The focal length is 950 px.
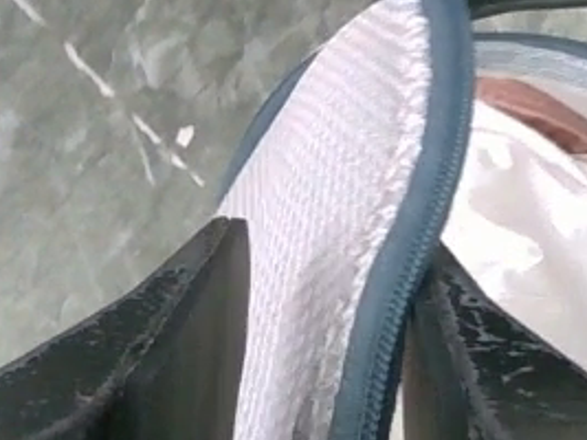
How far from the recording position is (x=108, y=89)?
387 mm

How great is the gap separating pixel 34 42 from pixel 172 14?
0.057 metres

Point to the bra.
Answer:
[574,256]

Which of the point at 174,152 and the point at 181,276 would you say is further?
the point at 174,152

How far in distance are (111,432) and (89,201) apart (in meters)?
0.313

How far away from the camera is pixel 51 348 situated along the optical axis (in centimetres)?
9.7

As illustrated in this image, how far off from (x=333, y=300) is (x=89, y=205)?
25.7 cm

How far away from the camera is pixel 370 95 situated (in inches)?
6.23

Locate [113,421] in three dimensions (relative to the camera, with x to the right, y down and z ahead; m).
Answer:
(-0.014, 0.015, 0.075)

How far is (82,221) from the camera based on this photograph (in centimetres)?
37.5

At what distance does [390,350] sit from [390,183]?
0.025 meters

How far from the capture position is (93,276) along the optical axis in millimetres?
371

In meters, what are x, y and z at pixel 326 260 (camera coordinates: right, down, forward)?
(0.005, 0.006, 0.144)

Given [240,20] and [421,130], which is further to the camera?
[240,20]

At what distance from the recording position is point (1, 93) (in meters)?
0.386

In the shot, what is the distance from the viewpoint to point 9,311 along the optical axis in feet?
1.206

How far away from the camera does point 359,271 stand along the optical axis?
0.130 meters
